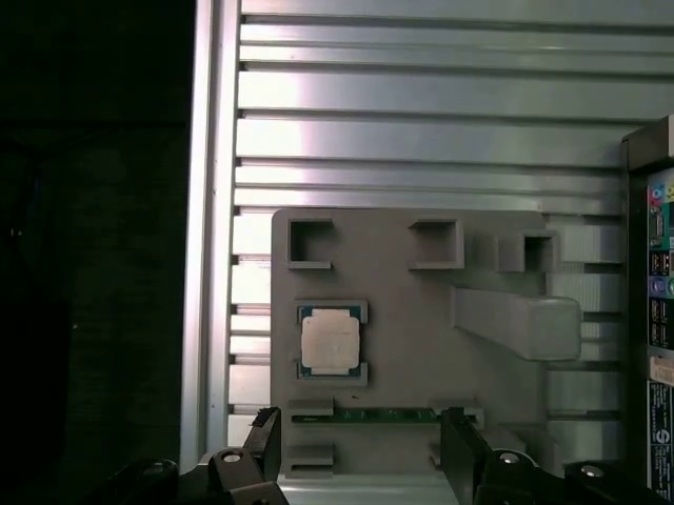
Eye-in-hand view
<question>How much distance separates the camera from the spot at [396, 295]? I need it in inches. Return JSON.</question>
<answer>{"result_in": 13}</answer>
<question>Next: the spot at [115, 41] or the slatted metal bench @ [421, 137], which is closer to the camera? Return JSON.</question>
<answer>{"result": "slatted metal bench @ [421, 137]"}</answer>
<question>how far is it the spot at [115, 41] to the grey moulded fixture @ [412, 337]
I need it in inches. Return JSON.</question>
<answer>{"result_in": 51}</answer>
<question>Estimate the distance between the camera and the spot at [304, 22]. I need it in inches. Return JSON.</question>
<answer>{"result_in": 14}</answer>
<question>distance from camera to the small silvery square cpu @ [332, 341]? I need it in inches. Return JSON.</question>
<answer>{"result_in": 12}</answer>
